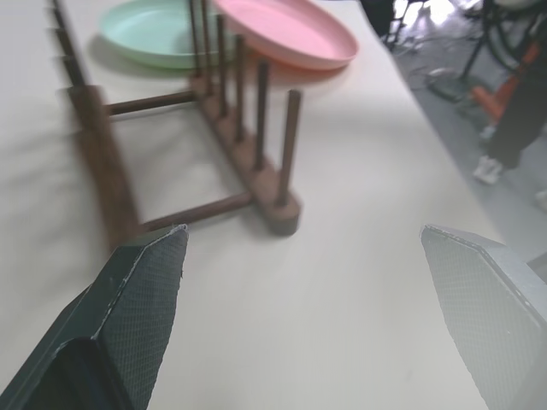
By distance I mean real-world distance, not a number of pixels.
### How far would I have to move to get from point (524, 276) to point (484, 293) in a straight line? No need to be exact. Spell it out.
nine millimetres

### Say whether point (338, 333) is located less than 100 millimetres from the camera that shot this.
no

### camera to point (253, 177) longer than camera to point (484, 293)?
yes

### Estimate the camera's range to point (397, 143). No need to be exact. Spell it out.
three hundred seven millimetres

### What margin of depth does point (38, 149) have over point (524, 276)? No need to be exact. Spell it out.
one hundred ninety-eight millimetres

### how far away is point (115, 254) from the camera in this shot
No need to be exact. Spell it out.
seventy-five millimetres

